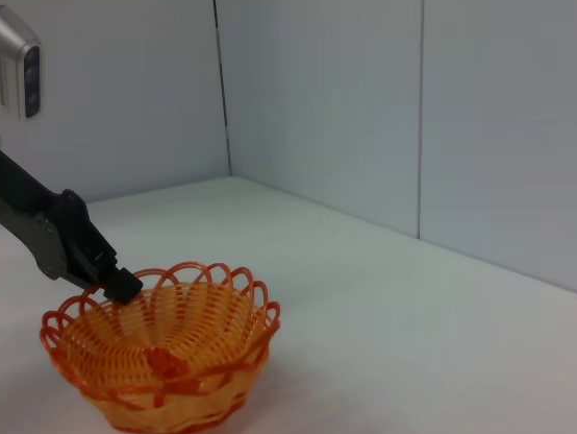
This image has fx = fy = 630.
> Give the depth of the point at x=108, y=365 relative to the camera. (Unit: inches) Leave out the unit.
15.5
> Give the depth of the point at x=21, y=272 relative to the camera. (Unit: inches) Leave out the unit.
24.4
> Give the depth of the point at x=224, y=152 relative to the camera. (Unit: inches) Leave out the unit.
38.4
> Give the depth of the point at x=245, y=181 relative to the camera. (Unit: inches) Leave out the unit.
36.8
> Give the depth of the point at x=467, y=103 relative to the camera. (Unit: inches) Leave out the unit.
21.9
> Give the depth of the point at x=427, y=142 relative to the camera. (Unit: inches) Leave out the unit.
23.9
